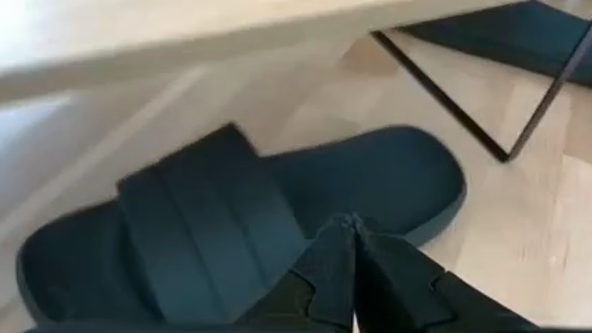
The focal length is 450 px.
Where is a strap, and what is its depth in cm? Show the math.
Position in the image: (217, 239)
Endpoints: (131, 273), (282, 196)
Size in pixels = √((282 - 131)² + (273 - 196)²) = 169 px
Actual size ≈ 7.2 cm
Distance = focal length × actual size / size in pixels = 450 × 7.2 / 169 = 19.2 cm
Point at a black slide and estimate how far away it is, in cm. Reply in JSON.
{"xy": [177, 252], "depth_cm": 18.3}
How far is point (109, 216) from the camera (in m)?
0.208
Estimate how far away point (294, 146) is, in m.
0.334
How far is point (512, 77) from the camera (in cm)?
43.1
